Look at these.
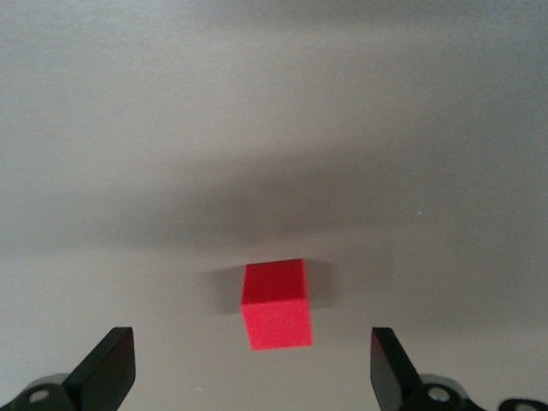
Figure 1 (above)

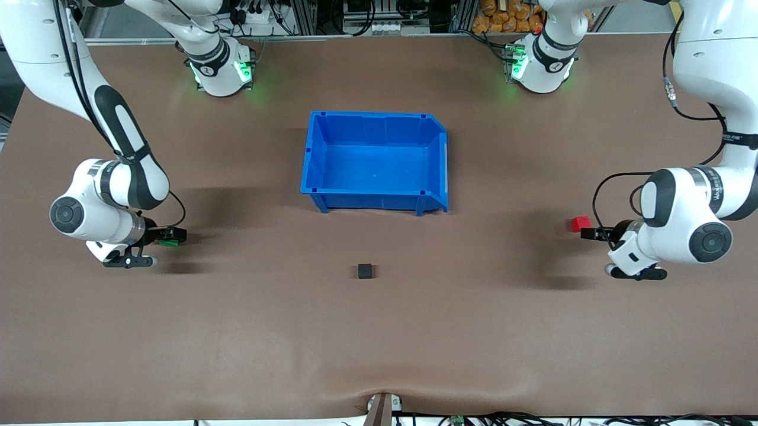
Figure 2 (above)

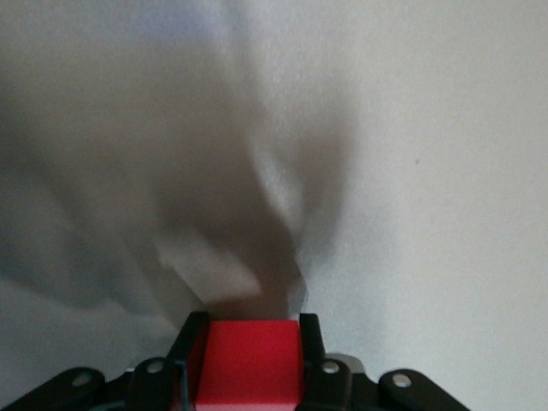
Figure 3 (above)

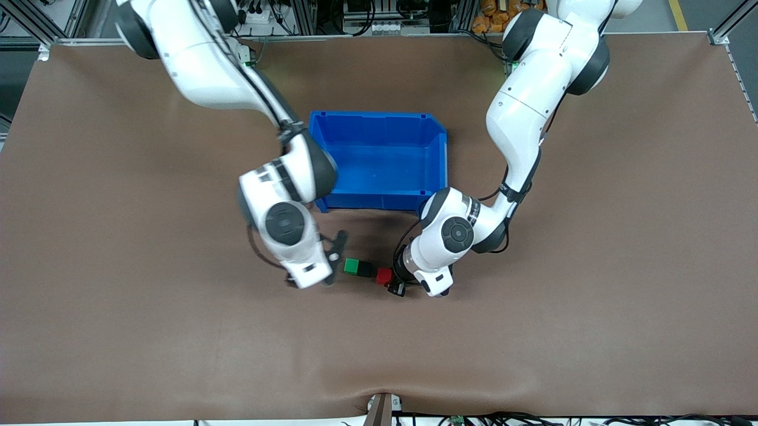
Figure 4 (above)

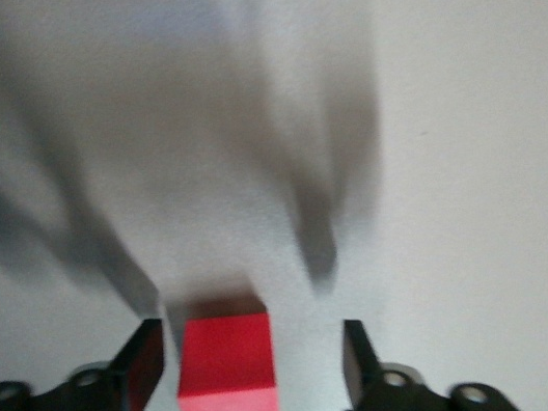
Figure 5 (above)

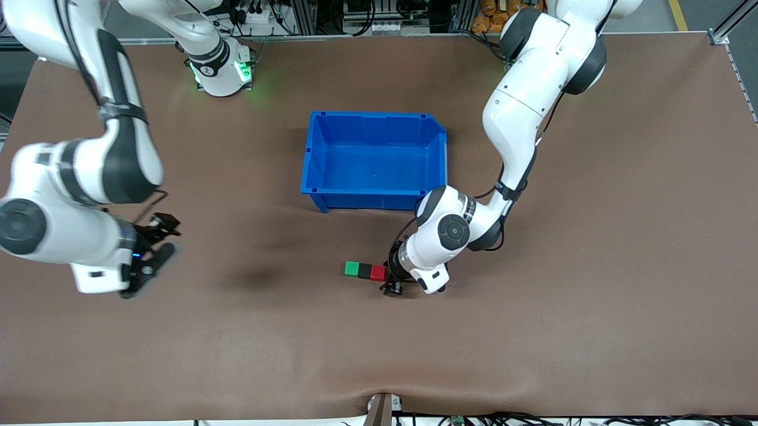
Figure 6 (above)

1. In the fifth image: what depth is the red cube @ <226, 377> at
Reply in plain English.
The picture puts the red cube @ <226, 377> at a depth of 0.143 meters.
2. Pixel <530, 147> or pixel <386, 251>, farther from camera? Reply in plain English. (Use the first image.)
When pixel <530, 147> and pixel <386, 251> are compared by camera distance, the farther is pixel <386, 251>.
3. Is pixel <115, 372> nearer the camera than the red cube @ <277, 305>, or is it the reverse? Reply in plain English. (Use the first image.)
Looking at pixel <115, 372> and the red cube @ <277, 305>, the camera sits closer to pixel <115, 372>.
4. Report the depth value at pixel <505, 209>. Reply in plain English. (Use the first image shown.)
Measured from the camera, pixel <505, 209> is 0.206 meters away.
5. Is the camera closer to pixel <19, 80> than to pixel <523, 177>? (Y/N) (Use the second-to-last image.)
Y
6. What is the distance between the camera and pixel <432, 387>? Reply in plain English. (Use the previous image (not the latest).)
In camera coordinates, pixel <432, 387> has a depth of 0.216 meters.
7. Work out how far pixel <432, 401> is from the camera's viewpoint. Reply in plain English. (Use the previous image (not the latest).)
Looking through the camera, pixel <432, 401> is about 0.109 meters away.
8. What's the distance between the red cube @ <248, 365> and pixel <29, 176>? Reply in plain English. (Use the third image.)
The straight-line distance between the red cube @ <248, 365> and pixel <29, 176> is 0.091 meters.
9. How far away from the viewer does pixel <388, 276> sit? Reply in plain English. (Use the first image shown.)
From where the picture was taken, pixel <388, 276> is about 0.233 meters away.
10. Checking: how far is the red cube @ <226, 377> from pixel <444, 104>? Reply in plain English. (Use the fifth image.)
Going straight from the red cube @ <226, 377> to pixel <444, 104> covers 0.120 meters.
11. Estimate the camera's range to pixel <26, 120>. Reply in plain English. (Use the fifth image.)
In camera coordinates, pixel <26, 120> has a depth of 0.118 meters.
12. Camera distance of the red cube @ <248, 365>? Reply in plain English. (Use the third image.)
The red cube @ <248, 365> lies at roughly 0.133 meters from the camera.
